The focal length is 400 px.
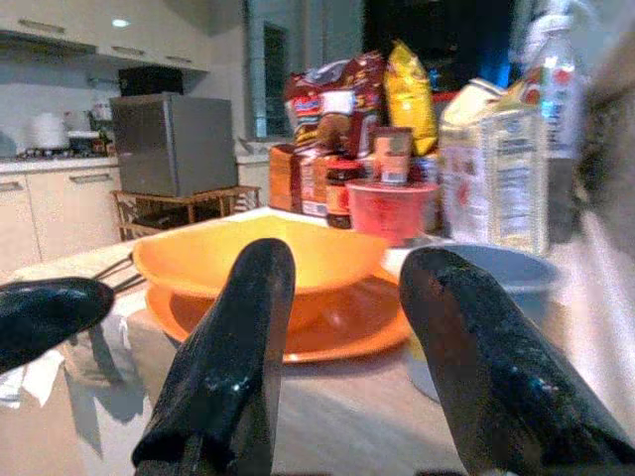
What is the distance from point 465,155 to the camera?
0.482m

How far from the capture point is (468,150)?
0.472 meters

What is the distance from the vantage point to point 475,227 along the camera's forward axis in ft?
1.579

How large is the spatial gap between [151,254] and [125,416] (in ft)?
0.576

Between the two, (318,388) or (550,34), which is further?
(550,34)

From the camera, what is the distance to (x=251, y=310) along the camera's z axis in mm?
68

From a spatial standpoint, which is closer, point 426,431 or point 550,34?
point 426,431

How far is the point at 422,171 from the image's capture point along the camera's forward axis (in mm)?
577

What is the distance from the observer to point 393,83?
24.92 inches

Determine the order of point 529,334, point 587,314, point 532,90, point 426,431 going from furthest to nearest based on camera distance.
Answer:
1. point 532,90
2. point 587,314
3. point 426,431
4. point 529,334

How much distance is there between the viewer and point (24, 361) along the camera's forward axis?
152 mm

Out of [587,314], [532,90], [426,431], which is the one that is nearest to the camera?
[426,431]

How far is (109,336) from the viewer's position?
347 millimetres

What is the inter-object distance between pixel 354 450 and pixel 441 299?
17.7cm

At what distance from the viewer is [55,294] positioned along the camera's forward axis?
154 mm

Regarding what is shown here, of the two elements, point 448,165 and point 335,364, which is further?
point 448,165

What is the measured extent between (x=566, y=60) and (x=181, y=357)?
556mm

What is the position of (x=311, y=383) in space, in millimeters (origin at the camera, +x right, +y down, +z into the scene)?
(-5, 88, 234)

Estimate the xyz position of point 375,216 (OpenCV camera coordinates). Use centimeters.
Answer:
(7.3, -2.1, 51.8)

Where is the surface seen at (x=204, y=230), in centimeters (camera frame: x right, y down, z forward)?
(-10.7, -0.2, 37.7)

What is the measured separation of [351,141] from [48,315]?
580 millimetres

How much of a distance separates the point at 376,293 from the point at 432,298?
0.264m

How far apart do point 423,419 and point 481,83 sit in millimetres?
465
